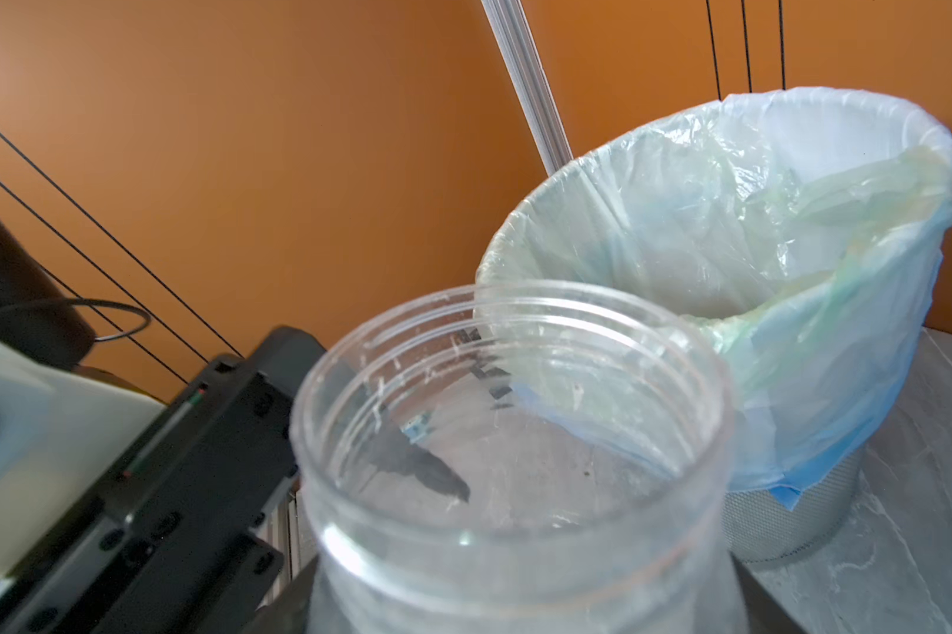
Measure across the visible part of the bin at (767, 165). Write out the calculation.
Physical size ≈ 25.8 cm
Opposite edges: (639, 128), (896, 399)
Apparent size = √((896 − 639)² + (399 − 128)²) = 373 px
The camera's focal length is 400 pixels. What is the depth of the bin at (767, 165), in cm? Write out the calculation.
Distance = focal length × physical size / apparent size = 400 × 25.8 / 373 = 27.7 cm
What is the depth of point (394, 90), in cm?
61.2
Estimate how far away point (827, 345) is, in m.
0.153
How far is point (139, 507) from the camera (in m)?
0.112
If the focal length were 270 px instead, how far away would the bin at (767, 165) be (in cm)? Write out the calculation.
Distance = focal length × physical size / apparent size = 270 × 25.8 / 373 = 18.7 cm
